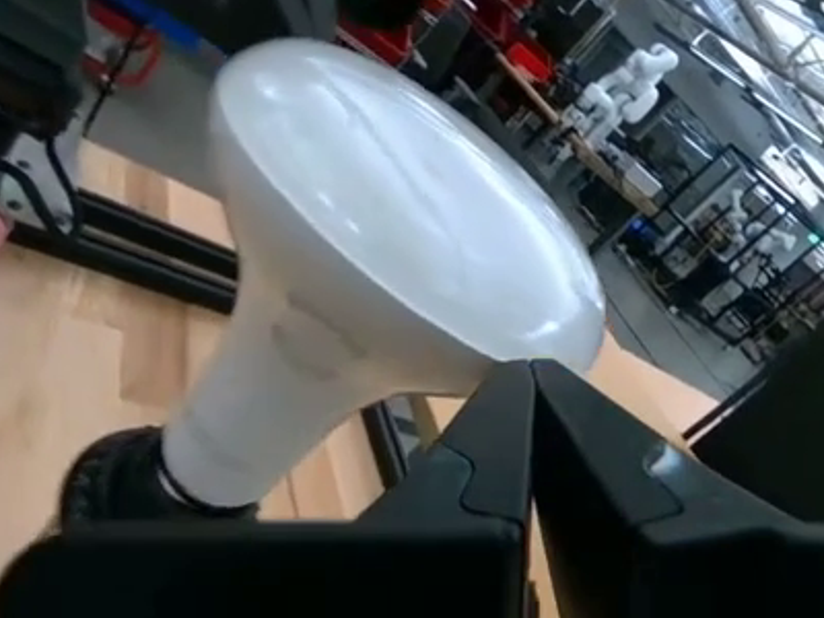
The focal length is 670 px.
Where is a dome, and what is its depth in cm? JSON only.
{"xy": [509, 342], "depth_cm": 11.9}
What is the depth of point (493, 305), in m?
0.120
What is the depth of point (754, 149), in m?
5.016
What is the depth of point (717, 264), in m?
5.181
